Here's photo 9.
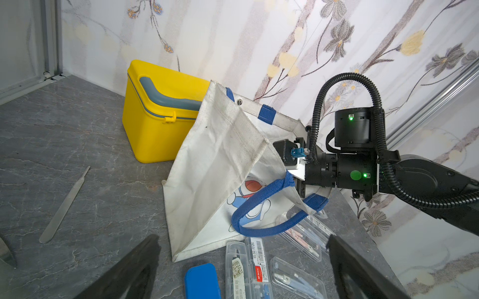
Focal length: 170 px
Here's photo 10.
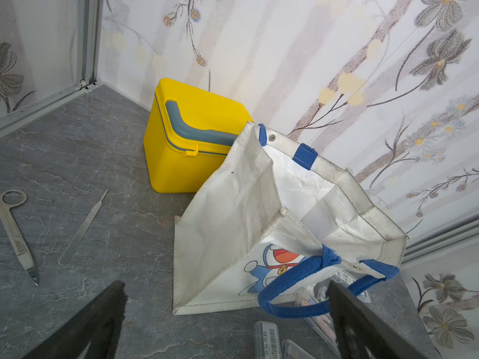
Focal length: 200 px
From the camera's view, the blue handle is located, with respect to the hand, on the right.
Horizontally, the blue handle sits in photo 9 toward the right.
